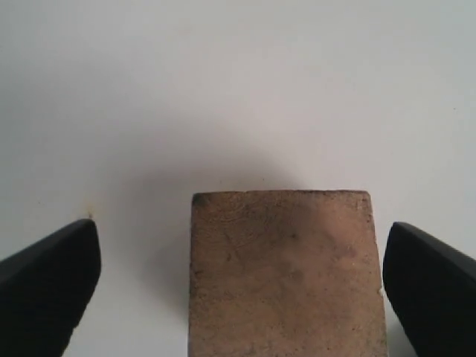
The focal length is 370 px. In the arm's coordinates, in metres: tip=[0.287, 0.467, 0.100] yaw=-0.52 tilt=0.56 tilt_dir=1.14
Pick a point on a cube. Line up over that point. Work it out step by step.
Cube: at (286, 276)
Spot straight below the gripper: (243, 261)
Error right in the picture ≈ 0.017 m
Error up in the picture ≈ -0.006 m
Picture right, in the arm's axes = (cos(yaw), sin(yaw)) = (cos(-0.52), sin(-0.52)) = (0.868, -0.497)
Picture up, in the arm's axes = (-sin(yaw), cos(yaw)) = (0.497, 0.868)
Move = error right × picture right + error up × picture up = 0.017 × (0.868, -0.497) + (-0.006) × (0.497, 0.868) = (0.012, -0.014) m
New position = tip + move = (0.287, 0.467) + (0.012, -0.014) = (0.299, 0.453) m
Distance to move = √(0.012² + (-0.014)²) = 0.018 m
Lined up before the move (within 0.02 m)? 0.018 < 0.02, so yes
